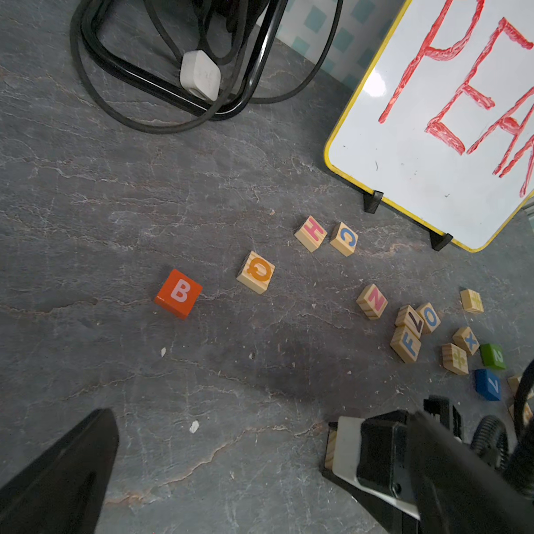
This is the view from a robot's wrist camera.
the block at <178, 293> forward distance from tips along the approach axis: 151mm
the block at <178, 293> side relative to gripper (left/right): left
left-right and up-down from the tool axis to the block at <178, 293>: left 67mm and down 51mm
